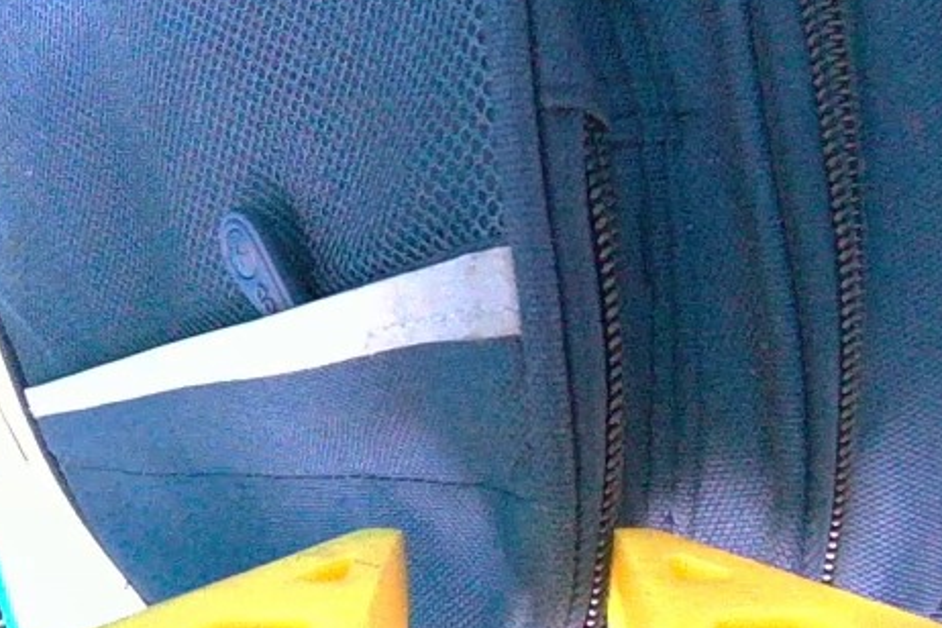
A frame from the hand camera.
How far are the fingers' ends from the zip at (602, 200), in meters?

0.044

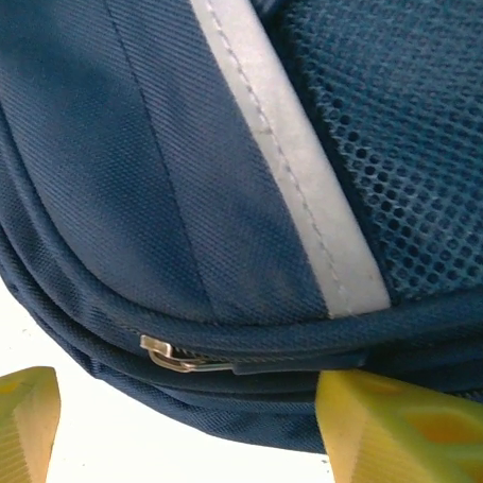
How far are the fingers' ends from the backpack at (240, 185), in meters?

0.047

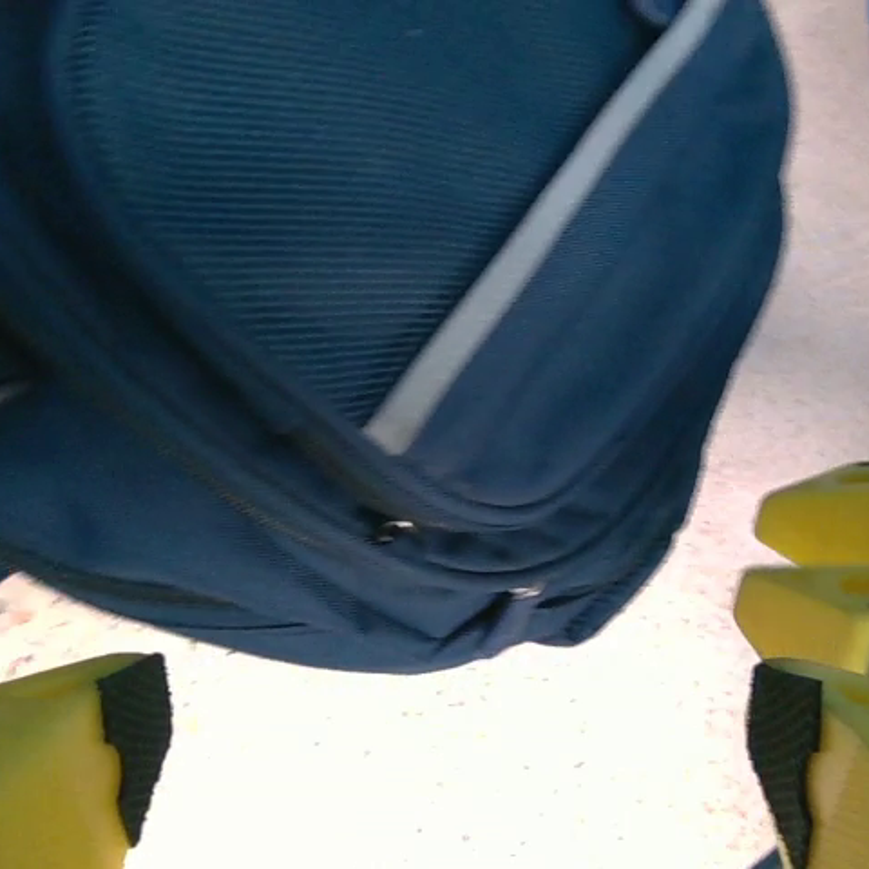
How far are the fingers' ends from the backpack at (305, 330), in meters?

0.081

